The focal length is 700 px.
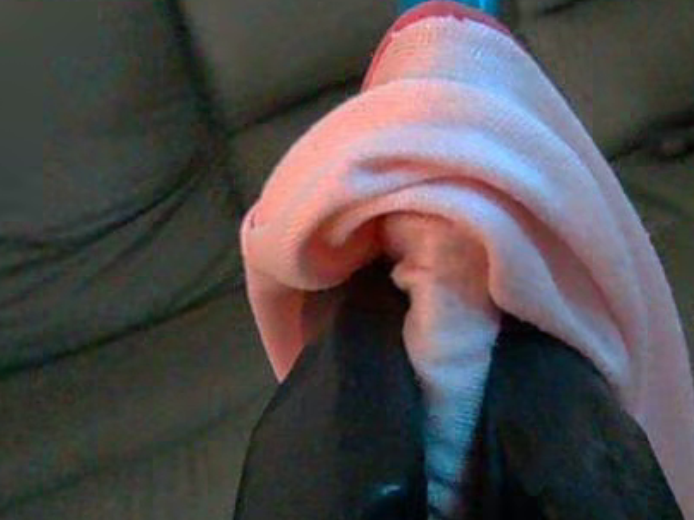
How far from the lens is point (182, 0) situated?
0.963 meters

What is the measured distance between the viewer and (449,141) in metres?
0.067

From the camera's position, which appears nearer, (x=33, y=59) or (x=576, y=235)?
(x=576, y=235)

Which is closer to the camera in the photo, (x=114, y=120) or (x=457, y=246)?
(x=457, y=246)

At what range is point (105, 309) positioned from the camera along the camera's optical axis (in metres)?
0.945

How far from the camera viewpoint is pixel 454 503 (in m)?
0.067

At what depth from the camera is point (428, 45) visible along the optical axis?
7.5 cm

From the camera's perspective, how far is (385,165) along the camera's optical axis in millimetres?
69

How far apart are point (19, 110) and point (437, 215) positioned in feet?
3.148

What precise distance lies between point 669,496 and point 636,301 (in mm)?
23

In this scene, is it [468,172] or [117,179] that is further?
[117,179]

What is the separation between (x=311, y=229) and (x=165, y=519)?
0.638 meters

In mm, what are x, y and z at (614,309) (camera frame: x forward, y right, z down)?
(74, 29, 5)

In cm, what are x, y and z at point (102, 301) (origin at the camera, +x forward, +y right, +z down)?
(94.4, -32.6, 5.4)

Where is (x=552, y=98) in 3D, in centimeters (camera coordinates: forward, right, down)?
(7.7, 2.3, -1.8)

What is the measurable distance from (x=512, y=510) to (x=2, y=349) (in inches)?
38.18

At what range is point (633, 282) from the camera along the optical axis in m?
0.075

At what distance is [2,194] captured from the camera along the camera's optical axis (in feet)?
2.979

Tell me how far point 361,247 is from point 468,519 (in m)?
0.030

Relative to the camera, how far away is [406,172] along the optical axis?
6.8 centimetres

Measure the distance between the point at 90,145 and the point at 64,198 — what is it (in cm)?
7.8
